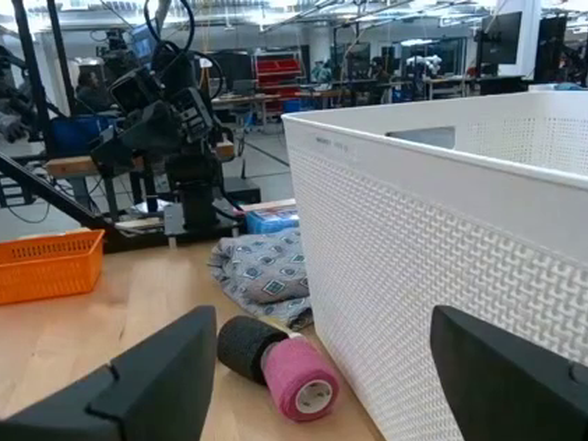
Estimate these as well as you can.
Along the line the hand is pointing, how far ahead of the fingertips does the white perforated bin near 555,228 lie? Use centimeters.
Looks like 3 cm.
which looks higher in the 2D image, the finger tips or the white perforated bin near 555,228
The white perforated bin near 555,228 is higher in the 2D image.
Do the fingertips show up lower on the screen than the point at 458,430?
No.
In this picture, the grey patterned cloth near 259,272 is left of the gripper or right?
Pretty sure it's left.
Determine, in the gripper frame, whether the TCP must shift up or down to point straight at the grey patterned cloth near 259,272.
Shift down.
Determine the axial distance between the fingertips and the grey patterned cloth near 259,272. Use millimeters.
Around 367 mm to go.
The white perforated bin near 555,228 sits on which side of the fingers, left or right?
Pretty sure it's right.
